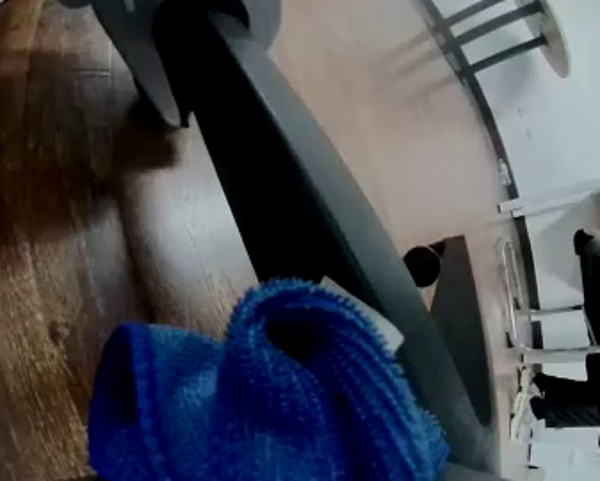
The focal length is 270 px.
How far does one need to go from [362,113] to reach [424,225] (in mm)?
230

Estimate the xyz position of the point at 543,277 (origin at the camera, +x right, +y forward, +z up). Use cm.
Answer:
(202.2, 175.8, -19.2)

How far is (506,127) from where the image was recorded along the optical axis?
1.886 m

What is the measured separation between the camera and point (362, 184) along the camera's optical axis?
37.4 centimetres

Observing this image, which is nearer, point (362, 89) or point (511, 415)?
point (362, 89)

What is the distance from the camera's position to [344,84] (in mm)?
446

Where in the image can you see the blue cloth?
(267,446)

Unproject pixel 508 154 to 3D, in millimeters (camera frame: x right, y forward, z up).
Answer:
(1689, 1918, 800)

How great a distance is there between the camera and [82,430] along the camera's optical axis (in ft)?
0.354

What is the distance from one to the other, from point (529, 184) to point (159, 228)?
2.615 metres

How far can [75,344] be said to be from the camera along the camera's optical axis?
0.412ft

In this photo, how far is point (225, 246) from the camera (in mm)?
214

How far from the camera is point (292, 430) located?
0.051 metres

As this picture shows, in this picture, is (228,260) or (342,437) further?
(228,260)

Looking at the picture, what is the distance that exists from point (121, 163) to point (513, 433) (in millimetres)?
1590

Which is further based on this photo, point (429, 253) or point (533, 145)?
point (533, 145)

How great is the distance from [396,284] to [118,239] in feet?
0.564

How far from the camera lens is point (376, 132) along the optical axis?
1.529 ft
